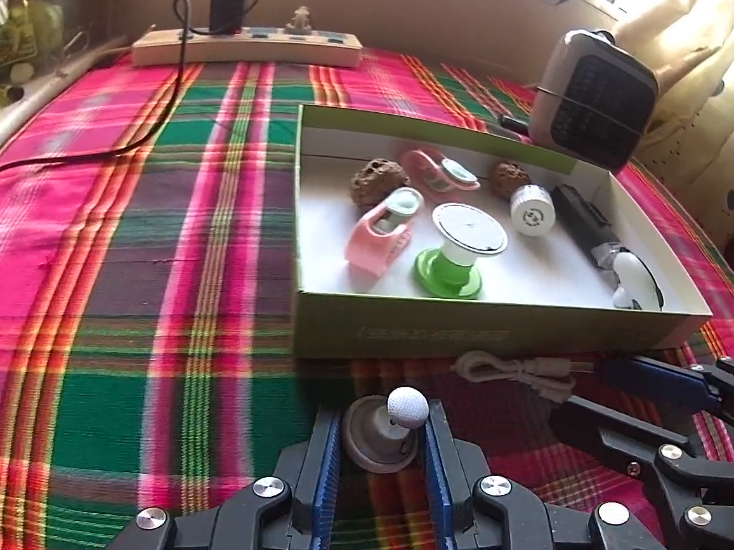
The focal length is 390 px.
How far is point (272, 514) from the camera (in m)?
0.072
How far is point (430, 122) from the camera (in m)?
0.218
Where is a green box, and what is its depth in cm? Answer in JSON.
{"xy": [528, 280], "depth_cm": 19.9}
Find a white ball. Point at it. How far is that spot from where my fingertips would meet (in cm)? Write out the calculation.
Where the fingertips would meet: pixel (377, 414), depth: about 13.1 cm
White ball: pixel (408, 406), depth: about 10.4 cm
Ahead = object depth - fingertip depth = 10.4 - 13.1 = -2.7 cm
Right of the fingertips: about 0.8 cm
Down from the fingertips: about -0.9 cm
Total distance = sqrt(ahead^2 + right^2 + down^2) = sqrt((-2.7)^2 + 0.8^2 + (-0.9)^2) = 3.0 cm
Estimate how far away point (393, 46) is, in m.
0.497
